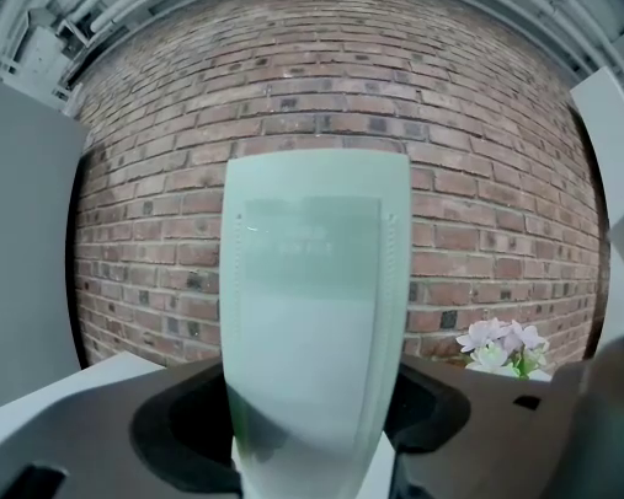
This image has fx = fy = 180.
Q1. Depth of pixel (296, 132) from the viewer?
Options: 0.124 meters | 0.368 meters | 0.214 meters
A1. 0.368 meters

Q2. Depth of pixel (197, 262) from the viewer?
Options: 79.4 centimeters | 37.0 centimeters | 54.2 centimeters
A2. 37.0 centimeters

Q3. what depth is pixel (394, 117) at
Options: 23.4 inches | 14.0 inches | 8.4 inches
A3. 14.0 inches

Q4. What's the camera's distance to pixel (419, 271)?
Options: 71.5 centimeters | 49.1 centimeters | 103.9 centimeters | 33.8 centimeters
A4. 33.8 centimeters

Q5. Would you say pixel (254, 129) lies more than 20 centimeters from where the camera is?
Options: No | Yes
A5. Yes

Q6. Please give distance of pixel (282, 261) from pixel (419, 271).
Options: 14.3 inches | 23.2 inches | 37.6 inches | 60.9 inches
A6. 14.3 inches

